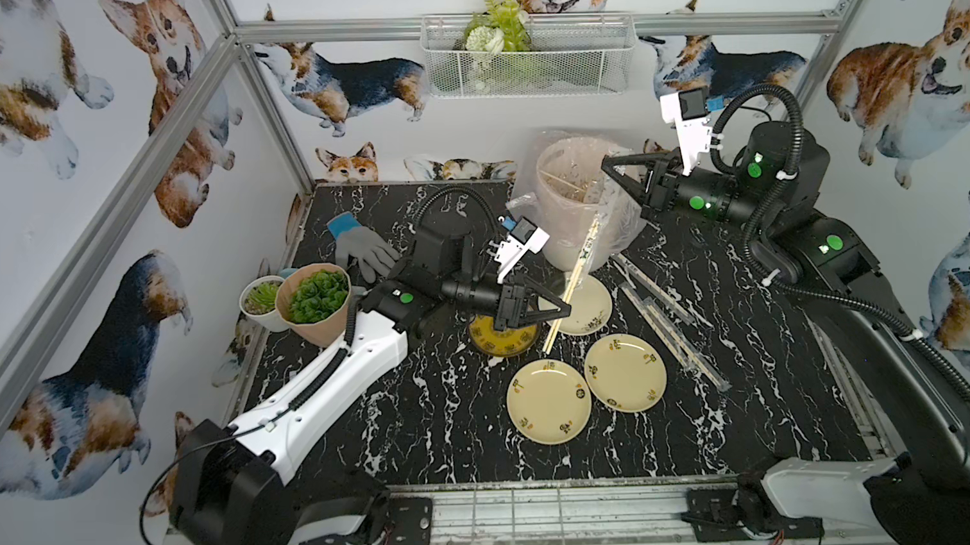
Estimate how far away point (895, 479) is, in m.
0.462
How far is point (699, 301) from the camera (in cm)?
101.7
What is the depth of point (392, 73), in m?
1.051
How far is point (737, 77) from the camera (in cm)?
107.6
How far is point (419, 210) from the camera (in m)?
1.186
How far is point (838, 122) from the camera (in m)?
0.997
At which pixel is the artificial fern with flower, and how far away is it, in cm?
(499, 46), 83.1 cm
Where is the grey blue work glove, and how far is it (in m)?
(351, 240), 1.137 m
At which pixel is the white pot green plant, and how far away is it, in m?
(258, 296), 0.895 m
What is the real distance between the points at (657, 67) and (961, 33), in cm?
49.7
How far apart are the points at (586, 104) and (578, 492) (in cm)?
80.2
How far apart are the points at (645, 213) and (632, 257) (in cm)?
55.9
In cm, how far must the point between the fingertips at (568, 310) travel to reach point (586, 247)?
8.9
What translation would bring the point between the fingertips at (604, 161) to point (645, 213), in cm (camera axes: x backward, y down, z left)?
5.7, 6.6, -3.6
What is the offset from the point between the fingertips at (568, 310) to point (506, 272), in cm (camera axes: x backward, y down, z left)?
3.0, -5.4, 8.4
